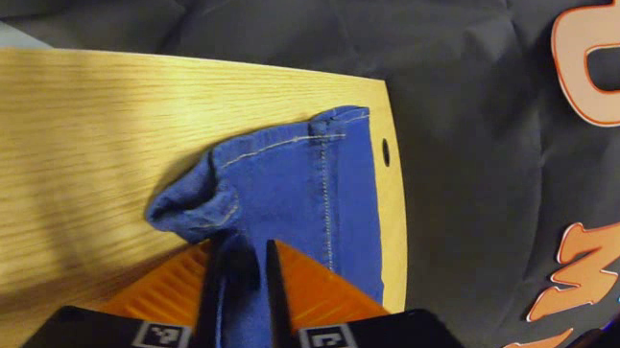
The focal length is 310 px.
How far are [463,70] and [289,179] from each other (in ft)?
1.889

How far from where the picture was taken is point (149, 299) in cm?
8.7

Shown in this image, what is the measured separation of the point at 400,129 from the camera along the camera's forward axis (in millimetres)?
722

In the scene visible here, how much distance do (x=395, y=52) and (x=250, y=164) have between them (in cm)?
60.4

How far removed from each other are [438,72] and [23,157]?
0.722 meters

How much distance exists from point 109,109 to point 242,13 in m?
0.623

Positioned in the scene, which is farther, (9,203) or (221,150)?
(221,150)

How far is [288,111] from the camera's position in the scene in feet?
0.836

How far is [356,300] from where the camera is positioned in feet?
0.336

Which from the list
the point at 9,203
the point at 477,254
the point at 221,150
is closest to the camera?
the point at 9,203

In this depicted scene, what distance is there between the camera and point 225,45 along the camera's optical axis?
26.06 inches

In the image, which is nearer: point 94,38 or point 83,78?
point 83,78

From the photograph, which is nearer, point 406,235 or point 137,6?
point 137,6

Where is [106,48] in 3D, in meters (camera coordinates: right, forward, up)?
(-0.582, 0.667, 0.394)

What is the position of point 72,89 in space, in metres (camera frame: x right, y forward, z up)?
(-0.096, 0.093, 0.035)

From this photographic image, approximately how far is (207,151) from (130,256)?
0.075 meters

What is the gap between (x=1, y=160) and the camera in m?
0.067

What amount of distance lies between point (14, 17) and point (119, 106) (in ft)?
2.668

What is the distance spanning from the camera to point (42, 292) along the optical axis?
7.7cm

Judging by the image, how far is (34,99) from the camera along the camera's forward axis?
0.255ft

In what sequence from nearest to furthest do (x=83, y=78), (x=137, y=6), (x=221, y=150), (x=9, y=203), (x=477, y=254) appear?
1. (x=9, y=203)
2. (x=83, y=78)
3. (x=221, y=150)
4. (x=137, y=6)
5. (x=477, y=254)

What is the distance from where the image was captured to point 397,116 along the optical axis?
71.4cm

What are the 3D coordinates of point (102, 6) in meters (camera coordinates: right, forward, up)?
(-0.499, 0.511, 0.451)
